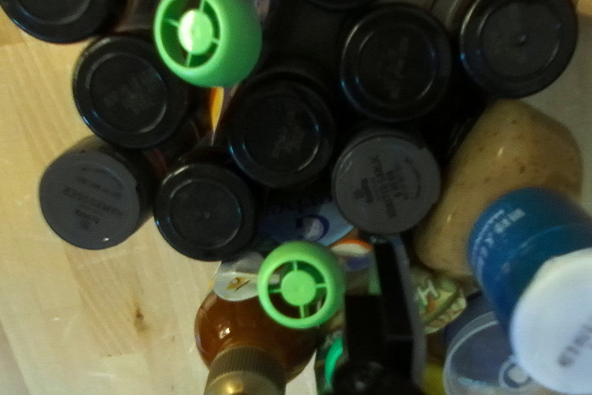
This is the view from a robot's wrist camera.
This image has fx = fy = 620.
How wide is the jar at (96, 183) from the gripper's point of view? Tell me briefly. To grasp the jar at (96, 183), the gripper must open about 4.7 cm.
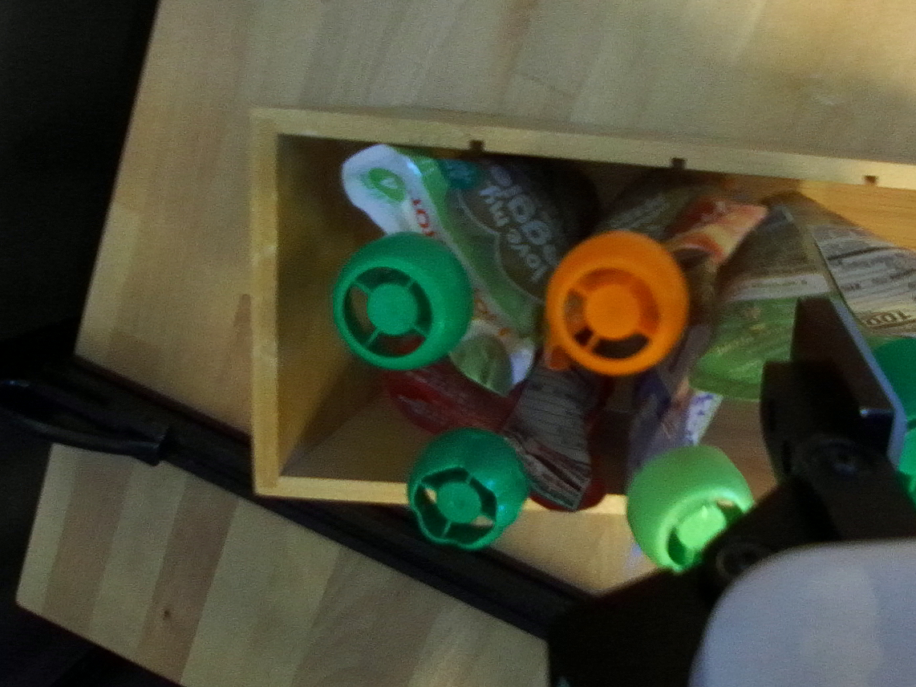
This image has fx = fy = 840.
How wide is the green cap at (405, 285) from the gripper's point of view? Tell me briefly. To grasp the green cap at (405, 285), the gripper must open about 3.3 cm.
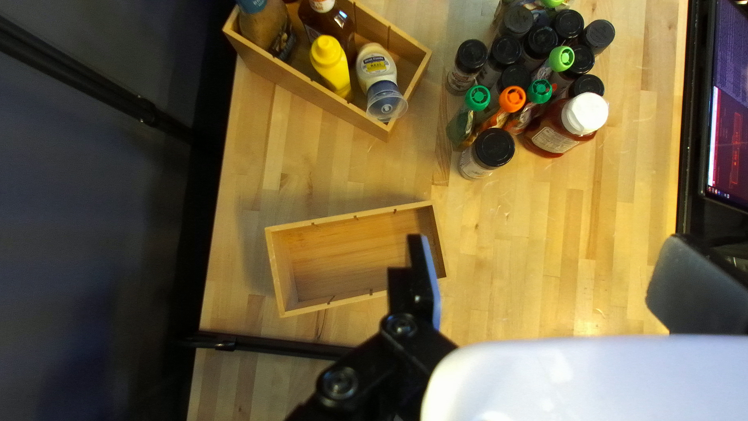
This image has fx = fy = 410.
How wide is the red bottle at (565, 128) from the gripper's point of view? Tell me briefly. To grasp the red bottle at (565, 128), the gripper must open about 7.1 cm.
